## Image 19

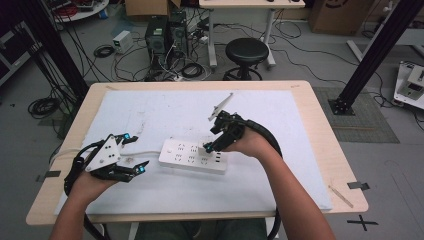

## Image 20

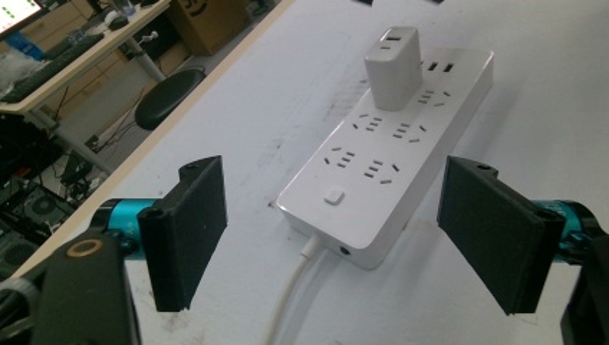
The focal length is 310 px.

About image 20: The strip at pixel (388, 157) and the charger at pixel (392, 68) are 2.6 inches apart.
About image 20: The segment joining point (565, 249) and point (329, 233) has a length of 5.7 inches.
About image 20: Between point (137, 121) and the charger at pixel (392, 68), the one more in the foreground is the charger at pixel (392, 68).
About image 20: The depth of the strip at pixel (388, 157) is 9.1 inches.
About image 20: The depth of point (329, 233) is 8.2 inches.
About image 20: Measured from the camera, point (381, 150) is 9.4 inches away.
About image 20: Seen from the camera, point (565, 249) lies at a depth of 2.8 inches.
